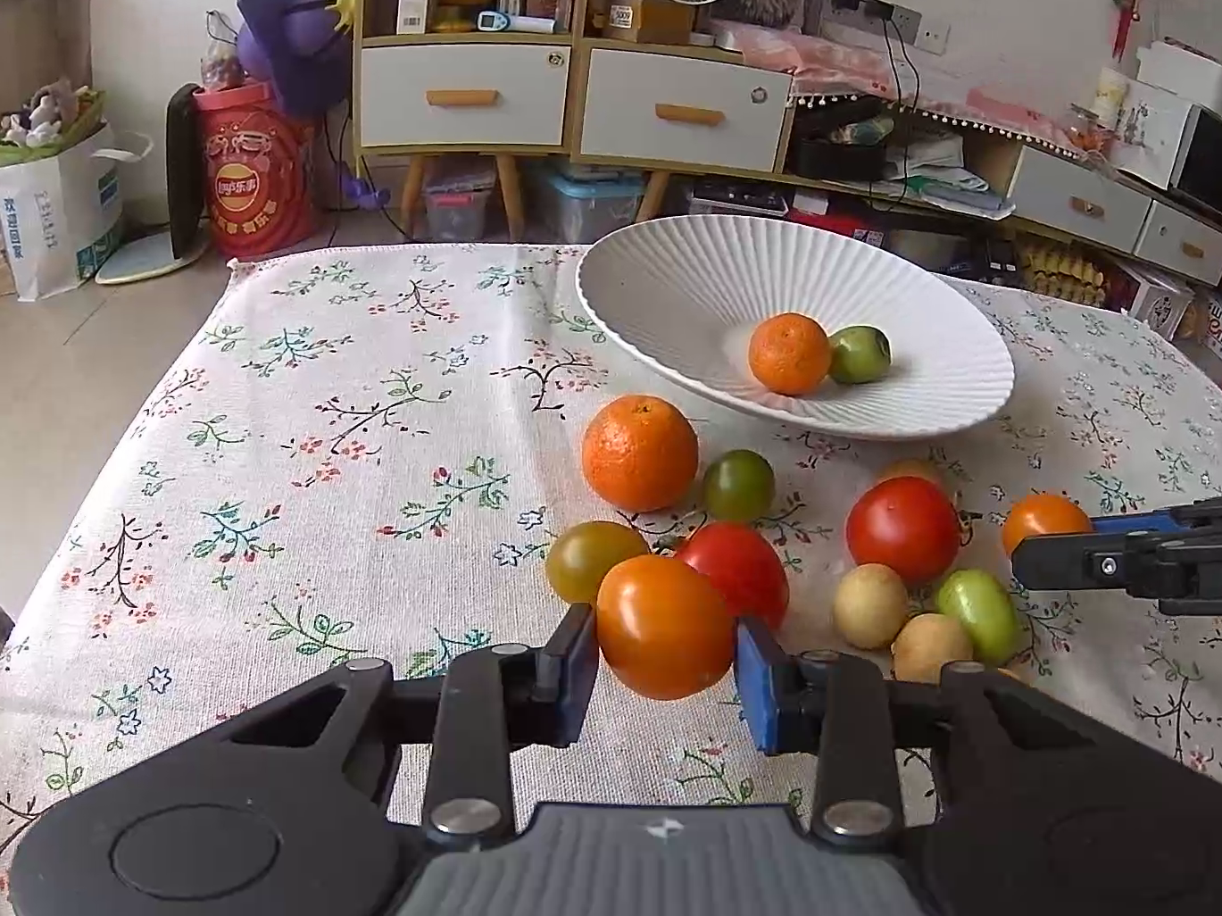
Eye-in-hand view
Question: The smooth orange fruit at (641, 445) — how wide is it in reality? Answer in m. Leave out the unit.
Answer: 0.040

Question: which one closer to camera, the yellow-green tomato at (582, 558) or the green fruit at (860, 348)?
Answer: yellow-green tomato

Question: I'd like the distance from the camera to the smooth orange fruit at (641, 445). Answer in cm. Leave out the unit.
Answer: 21.9

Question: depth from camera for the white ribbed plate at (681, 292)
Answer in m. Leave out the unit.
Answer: 0.329

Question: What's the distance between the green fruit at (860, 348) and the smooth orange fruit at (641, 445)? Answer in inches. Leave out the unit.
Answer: 5.1

